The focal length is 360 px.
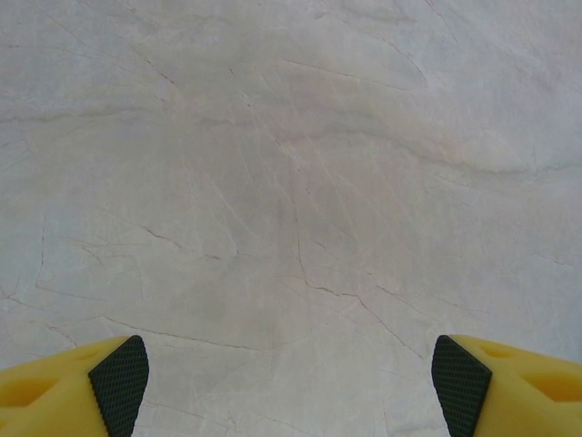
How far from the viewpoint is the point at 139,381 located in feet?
0.29

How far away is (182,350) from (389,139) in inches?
7.92

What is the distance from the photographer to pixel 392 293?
239 mm

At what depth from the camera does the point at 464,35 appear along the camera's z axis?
12.06 inches

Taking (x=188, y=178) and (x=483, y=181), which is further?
(x=483, y=181)

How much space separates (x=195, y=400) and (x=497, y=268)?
22.7 cm

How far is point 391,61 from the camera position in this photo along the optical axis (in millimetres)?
282

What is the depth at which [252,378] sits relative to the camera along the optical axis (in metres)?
0.21

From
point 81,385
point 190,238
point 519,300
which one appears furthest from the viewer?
point 519,300

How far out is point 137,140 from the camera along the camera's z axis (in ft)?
0.73

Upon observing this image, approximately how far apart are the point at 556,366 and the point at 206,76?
24.0 centimetres

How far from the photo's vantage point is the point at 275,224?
23.1 cm

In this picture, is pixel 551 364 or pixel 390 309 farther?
pixel 390 309

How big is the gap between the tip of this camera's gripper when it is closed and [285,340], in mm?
130

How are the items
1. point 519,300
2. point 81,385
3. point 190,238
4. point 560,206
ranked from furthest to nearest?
point 560,206 > point 519,300 > point 190,238 > point 81,385

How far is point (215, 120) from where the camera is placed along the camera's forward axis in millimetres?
238

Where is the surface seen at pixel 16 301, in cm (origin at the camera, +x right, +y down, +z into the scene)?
(-14.4, 4.4, 18.9)

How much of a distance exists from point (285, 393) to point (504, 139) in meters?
0.26

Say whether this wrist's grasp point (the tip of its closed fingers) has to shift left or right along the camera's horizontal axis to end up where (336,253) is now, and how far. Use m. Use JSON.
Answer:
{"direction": "right", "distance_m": 0.033}

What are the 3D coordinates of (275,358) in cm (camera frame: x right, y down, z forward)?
(-0.6, 8.3, 21.3)

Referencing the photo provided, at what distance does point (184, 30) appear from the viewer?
24.7 cm

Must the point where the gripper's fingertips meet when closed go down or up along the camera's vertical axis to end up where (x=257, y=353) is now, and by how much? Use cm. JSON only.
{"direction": "down", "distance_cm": 4.4}

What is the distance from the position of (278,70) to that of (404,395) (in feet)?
0.78

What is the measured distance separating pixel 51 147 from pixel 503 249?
31.6 centimetres

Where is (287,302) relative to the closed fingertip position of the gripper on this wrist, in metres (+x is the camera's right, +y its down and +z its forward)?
(0.000, 0.016, 0.129)

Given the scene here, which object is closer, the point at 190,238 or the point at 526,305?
the point at 190,238

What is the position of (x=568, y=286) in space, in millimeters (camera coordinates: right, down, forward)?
(219, 52, 274)
